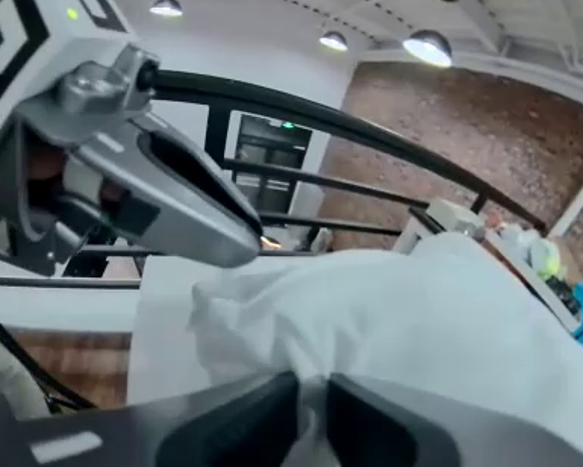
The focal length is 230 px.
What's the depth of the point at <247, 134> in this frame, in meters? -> 5.866 m
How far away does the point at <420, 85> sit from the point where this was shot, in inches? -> 132.2 in
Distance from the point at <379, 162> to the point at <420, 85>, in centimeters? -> 162.7 cm
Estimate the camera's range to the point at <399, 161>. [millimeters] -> 3794 mm
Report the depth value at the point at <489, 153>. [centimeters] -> 225.9 cm
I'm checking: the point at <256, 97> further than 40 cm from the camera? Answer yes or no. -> yes
